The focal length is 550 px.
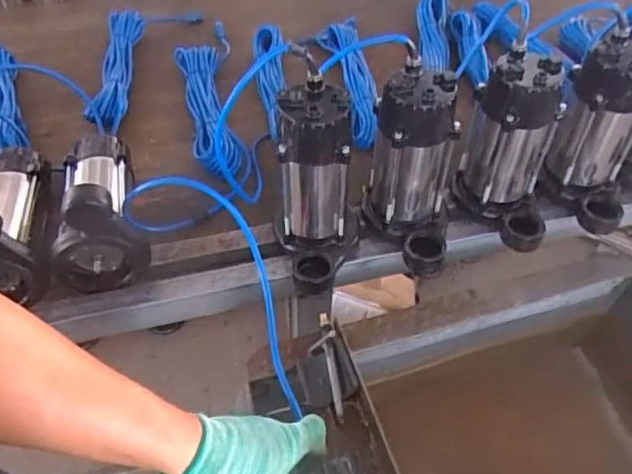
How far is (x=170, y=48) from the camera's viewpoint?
1066 mm

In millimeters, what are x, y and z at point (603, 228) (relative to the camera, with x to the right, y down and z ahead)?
(403, -13, 778)

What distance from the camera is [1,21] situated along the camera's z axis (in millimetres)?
1152

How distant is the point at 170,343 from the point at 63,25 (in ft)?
2.986

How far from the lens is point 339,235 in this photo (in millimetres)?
741

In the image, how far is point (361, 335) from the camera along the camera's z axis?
716 millimetres

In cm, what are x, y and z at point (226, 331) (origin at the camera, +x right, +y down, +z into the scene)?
(-26.4, 27.4, 161.2)

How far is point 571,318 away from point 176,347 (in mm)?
1143

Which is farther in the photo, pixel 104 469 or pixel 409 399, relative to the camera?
pixel 104 469

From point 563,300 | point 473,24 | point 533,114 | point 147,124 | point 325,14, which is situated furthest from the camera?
point 325,14

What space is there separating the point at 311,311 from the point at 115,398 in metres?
0.434

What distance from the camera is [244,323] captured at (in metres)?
1.612

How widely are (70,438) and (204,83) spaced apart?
2.466 feet

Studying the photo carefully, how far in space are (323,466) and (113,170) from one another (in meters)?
0.506

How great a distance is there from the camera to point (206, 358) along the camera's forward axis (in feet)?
5.334

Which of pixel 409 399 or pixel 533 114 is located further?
pixel 409 399

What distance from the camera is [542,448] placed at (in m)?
0.770

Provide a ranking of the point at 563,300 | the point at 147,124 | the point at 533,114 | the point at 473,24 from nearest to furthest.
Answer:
the point at 533,114
the point at 563,300
the point at 147,124
the point at 473,24

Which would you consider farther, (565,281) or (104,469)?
(104,469)

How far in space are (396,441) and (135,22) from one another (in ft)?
2.984

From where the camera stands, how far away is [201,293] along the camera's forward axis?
0.740 meters

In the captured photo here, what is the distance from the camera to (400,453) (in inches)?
29.45

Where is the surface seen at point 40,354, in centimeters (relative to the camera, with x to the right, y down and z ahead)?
(-19.4, 8.2, 38.6)
